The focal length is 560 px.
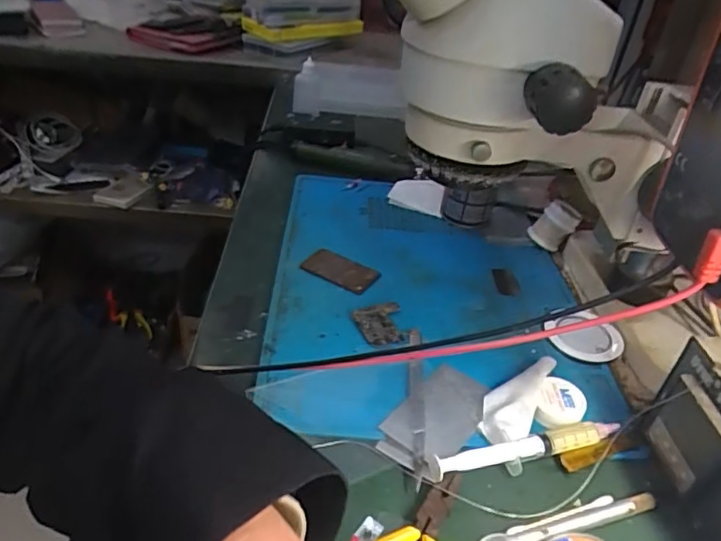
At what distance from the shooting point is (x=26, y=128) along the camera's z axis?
42.44 inches

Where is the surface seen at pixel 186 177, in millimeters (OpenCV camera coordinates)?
(-320, -170, 1010)

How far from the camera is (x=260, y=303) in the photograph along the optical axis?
17.25 inches

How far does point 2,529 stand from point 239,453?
105.2cm

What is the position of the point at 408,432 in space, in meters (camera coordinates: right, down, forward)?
(0.029, 0.098, 0.339)

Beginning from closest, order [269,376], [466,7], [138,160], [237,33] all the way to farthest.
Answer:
[466,7], [269,376], [237,33], [138,160]

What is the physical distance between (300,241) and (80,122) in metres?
0.869

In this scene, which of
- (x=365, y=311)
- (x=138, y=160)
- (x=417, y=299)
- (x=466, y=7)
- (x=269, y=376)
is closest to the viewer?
(x=466, y=7)

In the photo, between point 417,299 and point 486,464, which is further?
point 417,299

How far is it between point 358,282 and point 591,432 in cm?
20.2

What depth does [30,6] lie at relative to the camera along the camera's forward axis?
88.8cm

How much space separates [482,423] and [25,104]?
44.61 inches

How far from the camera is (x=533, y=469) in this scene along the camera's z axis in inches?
13.15

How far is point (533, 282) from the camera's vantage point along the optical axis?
507 mm

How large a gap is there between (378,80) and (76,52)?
0.460m

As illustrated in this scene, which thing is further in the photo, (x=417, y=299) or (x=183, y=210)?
(x=183, y=210)

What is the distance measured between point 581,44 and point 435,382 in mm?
217

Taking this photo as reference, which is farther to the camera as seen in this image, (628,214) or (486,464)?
(628,214)

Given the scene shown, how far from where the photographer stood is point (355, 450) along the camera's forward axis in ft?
1.063

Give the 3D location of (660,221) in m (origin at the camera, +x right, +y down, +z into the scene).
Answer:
(0.158, -0.026, 0.301)

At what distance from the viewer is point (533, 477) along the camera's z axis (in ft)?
1.084

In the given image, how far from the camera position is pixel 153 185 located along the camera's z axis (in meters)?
1.013

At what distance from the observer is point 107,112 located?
112.5 cm
